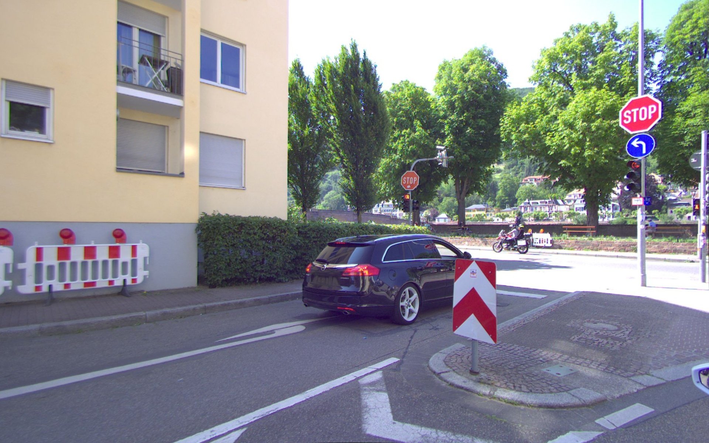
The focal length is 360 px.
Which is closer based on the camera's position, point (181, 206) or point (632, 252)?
point (181, 206)

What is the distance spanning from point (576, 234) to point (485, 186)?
12092 millimetres

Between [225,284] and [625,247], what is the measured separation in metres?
23.9

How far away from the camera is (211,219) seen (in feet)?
27.5

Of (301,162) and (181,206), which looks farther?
(301,162)

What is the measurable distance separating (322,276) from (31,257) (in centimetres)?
521

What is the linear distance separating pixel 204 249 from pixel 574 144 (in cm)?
2407

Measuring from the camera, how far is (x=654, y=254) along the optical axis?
751 inches

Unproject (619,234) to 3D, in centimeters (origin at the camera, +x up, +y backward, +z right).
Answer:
(-69, -2482, 1790)

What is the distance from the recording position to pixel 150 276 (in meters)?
8.15

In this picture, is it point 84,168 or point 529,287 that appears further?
point 529,287

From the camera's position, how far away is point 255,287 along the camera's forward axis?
869 centimetres

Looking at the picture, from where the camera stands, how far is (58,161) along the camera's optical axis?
7.07m

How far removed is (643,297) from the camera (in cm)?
752

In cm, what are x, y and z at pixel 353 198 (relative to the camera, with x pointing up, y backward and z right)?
(125, -1866, -20)

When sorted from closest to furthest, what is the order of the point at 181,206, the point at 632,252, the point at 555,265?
the point at 181,206
the point at 555,265
the point at 632,252

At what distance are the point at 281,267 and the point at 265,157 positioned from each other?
3.40 metres

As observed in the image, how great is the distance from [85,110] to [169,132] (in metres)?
2.28

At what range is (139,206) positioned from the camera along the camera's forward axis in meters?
8.01

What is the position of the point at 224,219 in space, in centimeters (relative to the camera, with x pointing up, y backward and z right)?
(10, -854, -312)

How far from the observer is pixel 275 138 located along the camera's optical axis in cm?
1173

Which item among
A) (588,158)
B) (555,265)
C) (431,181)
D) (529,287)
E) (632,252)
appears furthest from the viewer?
(431,181)

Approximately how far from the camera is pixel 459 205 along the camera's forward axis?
36000 mm
